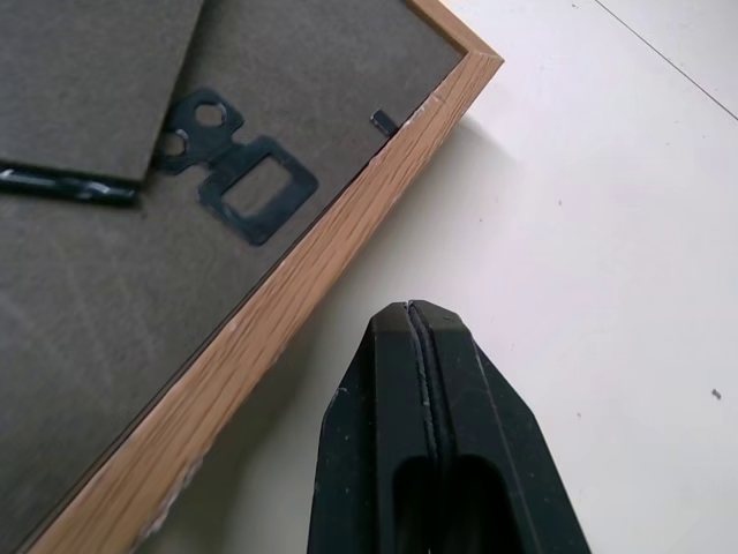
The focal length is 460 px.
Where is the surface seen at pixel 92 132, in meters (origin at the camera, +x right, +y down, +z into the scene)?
(-0.054, -0.029, 0.089)

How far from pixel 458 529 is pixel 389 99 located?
0.103m

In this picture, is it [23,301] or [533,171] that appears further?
[533,171]

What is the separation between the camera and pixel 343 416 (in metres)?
0.066

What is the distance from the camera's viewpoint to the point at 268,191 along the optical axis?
3.92 inches

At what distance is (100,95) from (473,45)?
0.348 feet

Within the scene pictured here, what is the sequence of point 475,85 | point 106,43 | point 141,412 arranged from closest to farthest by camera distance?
point 141,412 → point 106,43 → point 475,85

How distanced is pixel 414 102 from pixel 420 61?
0.67 inches

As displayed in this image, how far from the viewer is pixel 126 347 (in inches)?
2.98

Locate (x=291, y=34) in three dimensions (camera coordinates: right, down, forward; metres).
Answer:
(-0.020, -0.067, 0.124)

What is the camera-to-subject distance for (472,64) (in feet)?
0.448

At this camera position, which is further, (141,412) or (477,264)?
(477,264)

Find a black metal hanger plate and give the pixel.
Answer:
(236, 174)

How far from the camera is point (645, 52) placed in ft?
0.727

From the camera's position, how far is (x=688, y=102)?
210 millimetres

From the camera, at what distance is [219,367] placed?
0.074m

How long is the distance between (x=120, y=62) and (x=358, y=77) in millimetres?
58

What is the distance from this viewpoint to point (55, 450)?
67 mm
